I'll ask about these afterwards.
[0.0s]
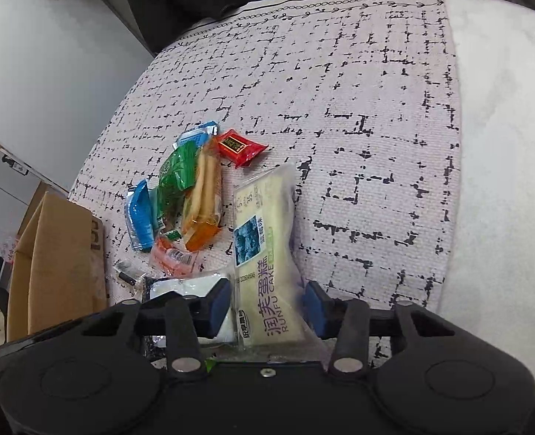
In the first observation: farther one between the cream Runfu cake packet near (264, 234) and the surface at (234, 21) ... surface at (234, 21)
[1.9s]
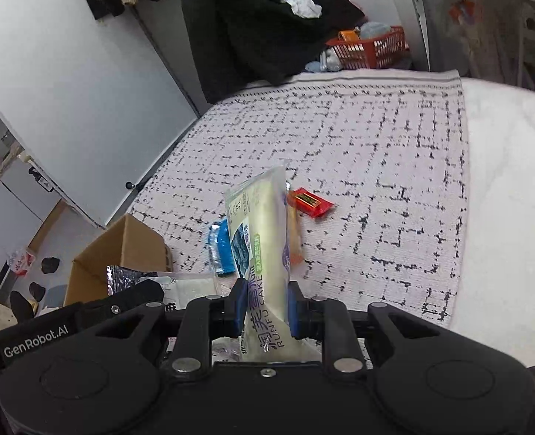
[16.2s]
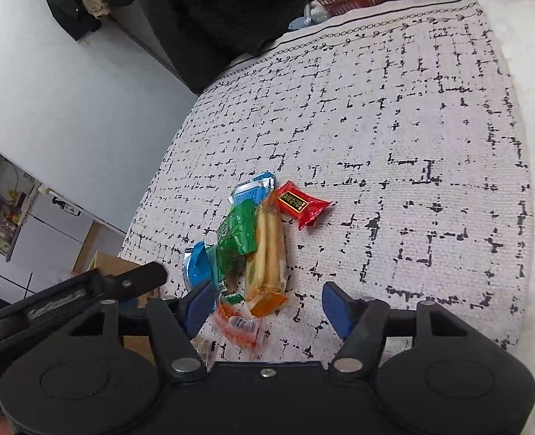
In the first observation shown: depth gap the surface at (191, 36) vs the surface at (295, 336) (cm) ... 34.9
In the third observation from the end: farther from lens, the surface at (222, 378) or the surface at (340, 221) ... surface at (340, 221)
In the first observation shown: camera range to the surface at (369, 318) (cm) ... 8.2
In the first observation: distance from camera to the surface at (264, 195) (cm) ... 18.7
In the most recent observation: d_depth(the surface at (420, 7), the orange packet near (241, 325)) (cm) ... 5.1
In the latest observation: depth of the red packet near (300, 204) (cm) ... 23.4
